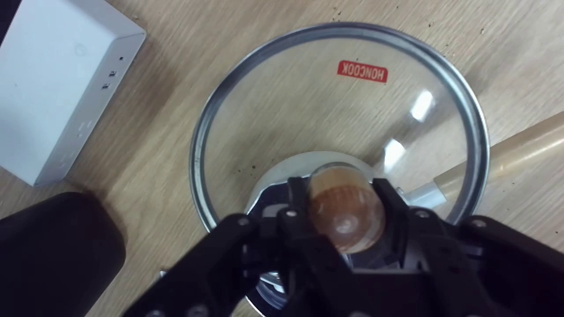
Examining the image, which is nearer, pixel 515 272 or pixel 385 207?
pixel 515 272

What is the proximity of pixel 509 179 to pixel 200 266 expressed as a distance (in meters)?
0.345

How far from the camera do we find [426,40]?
29.8 centimetres

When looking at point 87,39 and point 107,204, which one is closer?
point 87,39

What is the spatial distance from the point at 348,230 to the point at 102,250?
0.941 feet

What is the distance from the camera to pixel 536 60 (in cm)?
29.8

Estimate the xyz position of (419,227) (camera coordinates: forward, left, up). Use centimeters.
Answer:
(11.7, -5.0, -2.4)

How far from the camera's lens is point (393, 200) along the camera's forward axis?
141 mm

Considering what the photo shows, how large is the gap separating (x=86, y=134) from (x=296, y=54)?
0.228 m

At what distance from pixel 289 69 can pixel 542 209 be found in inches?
11.63

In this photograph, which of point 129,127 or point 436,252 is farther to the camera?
point 129,127

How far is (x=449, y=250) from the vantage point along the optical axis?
0.315 ft

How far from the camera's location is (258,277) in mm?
121

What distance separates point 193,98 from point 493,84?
0.290 m

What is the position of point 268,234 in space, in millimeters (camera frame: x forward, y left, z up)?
(120, 5, -28)

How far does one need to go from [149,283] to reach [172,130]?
0.192m

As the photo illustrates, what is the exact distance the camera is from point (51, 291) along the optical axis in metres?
0.255

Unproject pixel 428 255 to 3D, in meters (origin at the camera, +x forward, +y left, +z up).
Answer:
(0.095, -0.043, -0.028)

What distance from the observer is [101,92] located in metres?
0.302

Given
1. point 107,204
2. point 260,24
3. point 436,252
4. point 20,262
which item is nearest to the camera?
point 436,252

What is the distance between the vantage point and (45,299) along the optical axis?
247mm

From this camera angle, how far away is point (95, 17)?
0.837 ft

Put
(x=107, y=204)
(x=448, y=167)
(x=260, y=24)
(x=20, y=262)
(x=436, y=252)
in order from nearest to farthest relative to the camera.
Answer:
(x=436, y=252)
(x=20, y=262)
(x=260, y=24)
(x=448, y=167)
(x=107, y=204)
